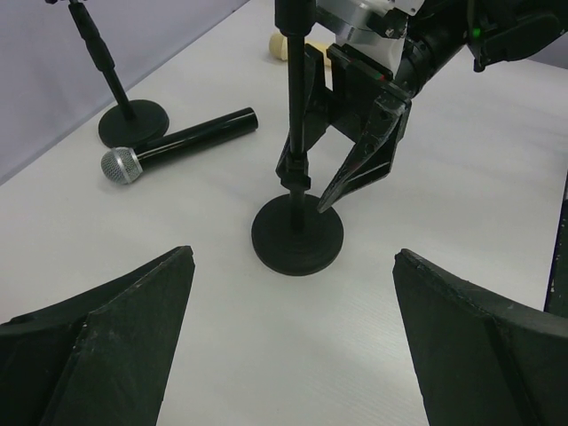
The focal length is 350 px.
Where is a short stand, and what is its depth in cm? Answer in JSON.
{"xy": [296, 253], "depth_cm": 41.2}
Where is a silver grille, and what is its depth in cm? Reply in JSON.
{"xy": [121, 168], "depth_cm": 45.9}
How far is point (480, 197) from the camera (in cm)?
47.2
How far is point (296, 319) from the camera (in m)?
0.380
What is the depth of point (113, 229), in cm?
45.1
